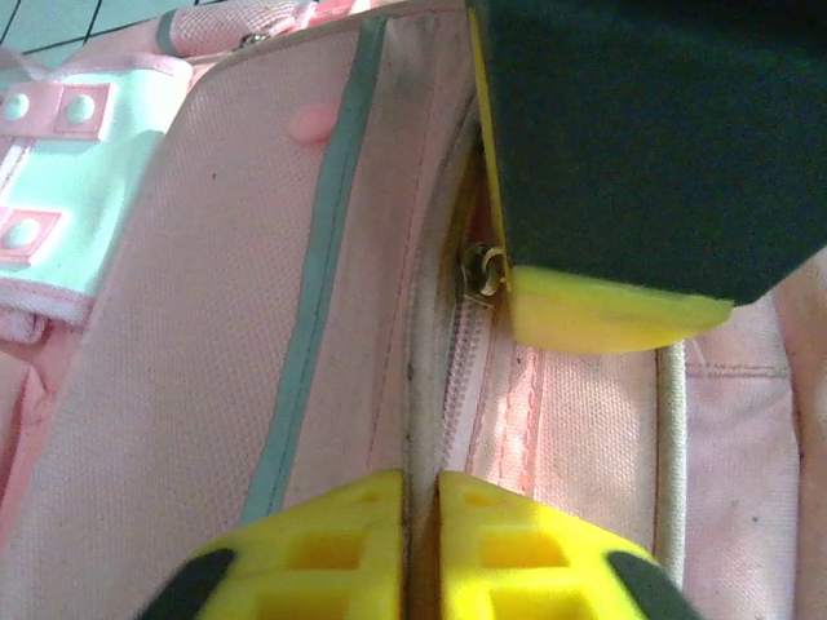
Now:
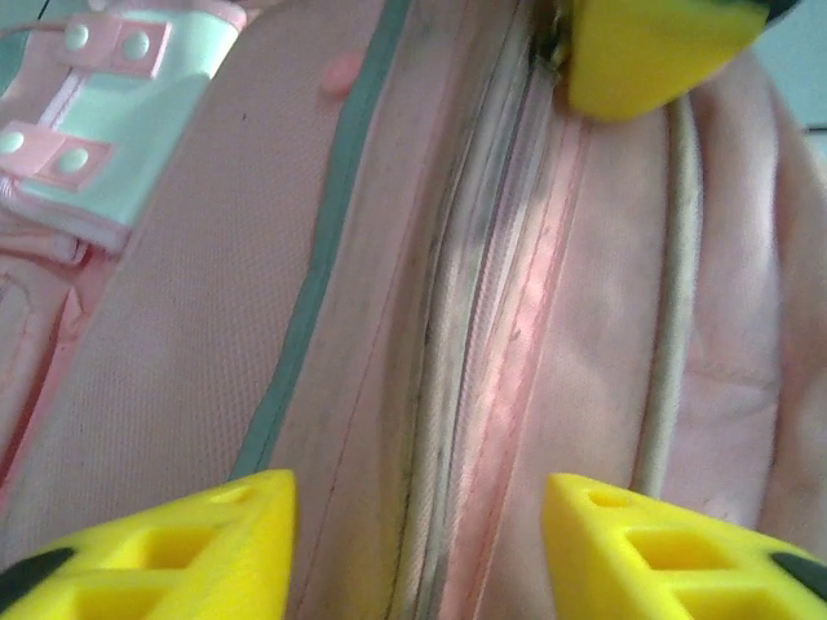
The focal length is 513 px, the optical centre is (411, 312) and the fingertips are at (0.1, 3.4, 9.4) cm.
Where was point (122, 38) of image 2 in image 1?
[64, 103]
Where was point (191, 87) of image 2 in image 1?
[143, 143]
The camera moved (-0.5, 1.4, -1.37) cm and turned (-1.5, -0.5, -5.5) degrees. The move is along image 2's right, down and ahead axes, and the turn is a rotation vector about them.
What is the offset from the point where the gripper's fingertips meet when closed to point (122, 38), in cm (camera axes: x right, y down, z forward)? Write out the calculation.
Match in image 1: (64, 103)
Lens distortion: small
With the camera's turn undone = (64, 103) rotated by (1.5, 0.5, 5.5) degrees = (89, 56)
Disparity in x = 89 - 122 = -33 px
Pixels from centre = 89 - 411 = -322 px
Depth = (focal length × move right - pixels from centre × move ahead) / disparity = (513 × (-0.5) - (-322) × (-1.37)) / (-33) = (-256.5 - 441.14) / (-33) = -697.64 / (-33) = 21.1 cm
Right of the camera ≈ -12.1 cm
Down from the camera ≈ -11.5 cm
Offset = (right, down, depth) - fingertips = (-12.1, -11.5, 21.1) - (0.1, 3.4, 9.4) = (-12.2, -14.9, 11.7) cm
Would closing now pinch that exact spot? no
